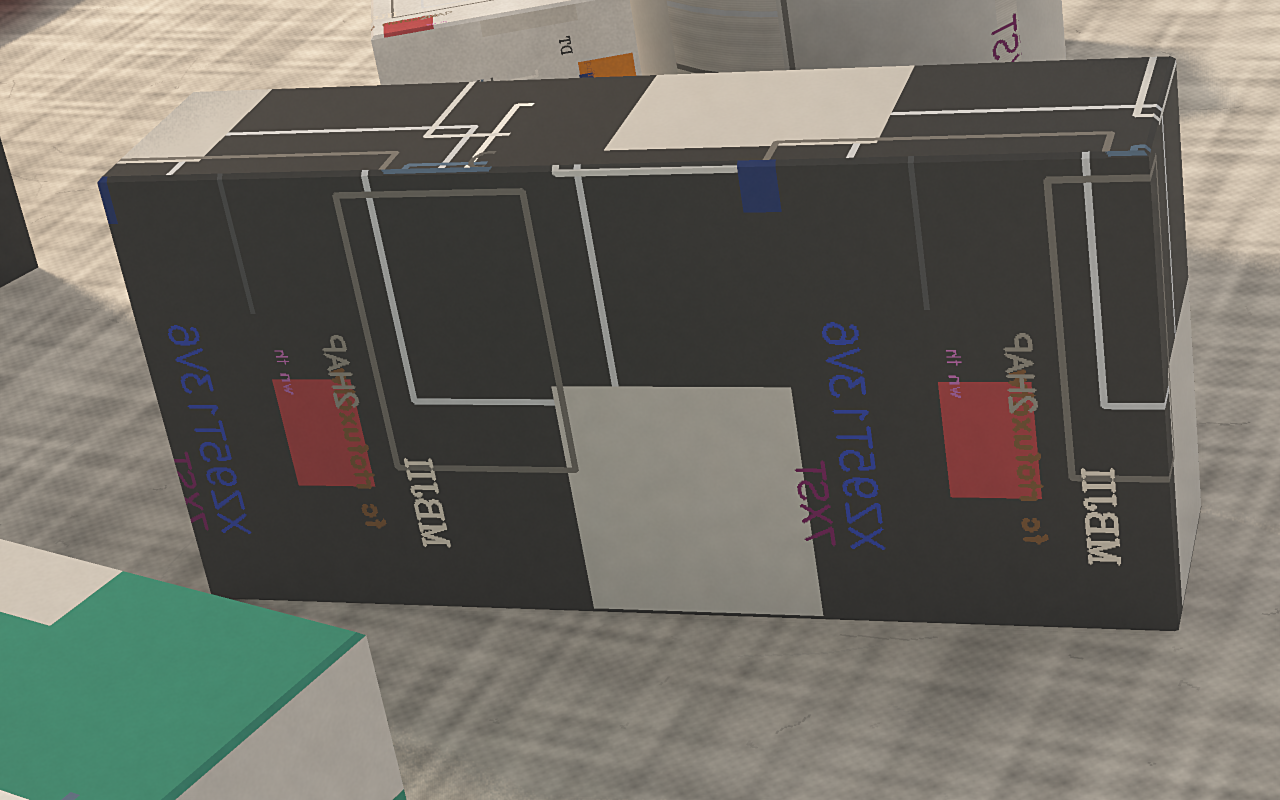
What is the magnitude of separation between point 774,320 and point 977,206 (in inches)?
1.61

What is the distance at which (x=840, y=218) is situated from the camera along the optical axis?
0.405m

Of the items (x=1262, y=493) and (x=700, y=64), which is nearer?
(x=1262, y=493)

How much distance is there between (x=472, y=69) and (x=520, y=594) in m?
0.202

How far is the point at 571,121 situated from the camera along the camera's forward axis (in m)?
0.431

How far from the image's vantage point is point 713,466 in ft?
1.429

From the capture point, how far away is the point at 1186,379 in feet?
1.424

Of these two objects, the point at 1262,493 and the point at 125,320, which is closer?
the point at 1262,493

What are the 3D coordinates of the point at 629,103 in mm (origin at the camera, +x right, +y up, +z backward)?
(-2, 51, -434)

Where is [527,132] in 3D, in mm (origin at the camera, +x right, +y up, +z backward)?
(-19, 45, -430)

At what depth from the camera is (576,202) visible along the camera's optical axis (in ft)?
1.368

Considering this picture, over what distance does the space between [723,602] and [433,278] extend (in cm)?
7.7

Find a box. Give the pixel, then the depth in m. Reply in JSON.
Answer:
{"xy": [682, 341], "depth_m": 0.425}

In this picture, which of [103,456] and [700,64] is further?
[103,456]

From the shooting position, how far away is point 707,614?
1.483 ft

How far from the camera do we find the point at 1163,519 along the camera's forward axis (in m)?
0.416

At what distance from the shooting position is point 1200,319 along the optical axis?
52.2cm

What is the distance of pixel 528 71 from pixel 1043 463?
9.73 inches
